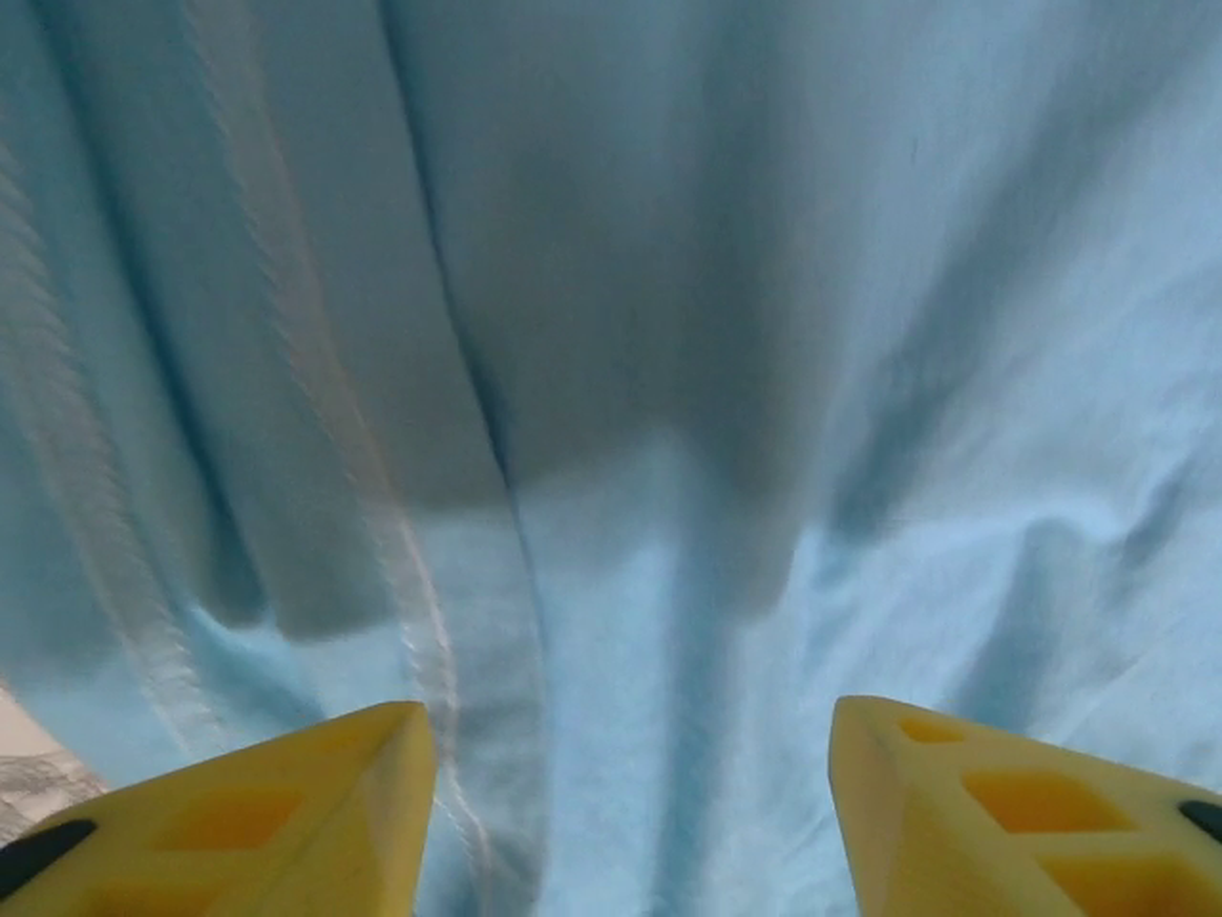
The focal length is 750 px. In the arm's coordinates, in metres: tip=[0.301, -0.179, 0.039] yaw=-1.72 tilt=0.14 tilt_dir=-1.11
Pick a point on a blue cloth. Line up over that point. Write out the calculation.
Blue cloth: at (631, 381)
Spot straight below the gripper: (610, 615)
Error right in the picture ≈ 0.003 m
Error up in the picture ≈ 0.039 m
Picture right, in the arm's axes = (cos(yaw), sin(yaw)) = (cos(-1.72), sin(-1.72)) = (-0.149, -0.989)
Picture up, in the arm's axes = (-sin(yaw), cos(yaw)) = (0.989, -0.149)
Move = error right * picture right + error up * picture up = 0.003 * (-0.149, -0.989) + 0.039 * (0.989, -0.149) = (0.038, -0.009) m
Target = tip + move = (0.301, -0.179) + (0.038, -0.009) = (0.339, -0.188) m
Length of the move = sqrt(0.038^2 + (-0.009)^2) = 0.039 m
Lined up before the move (within 0.02 m)? 0.039 >= 0.02, so no
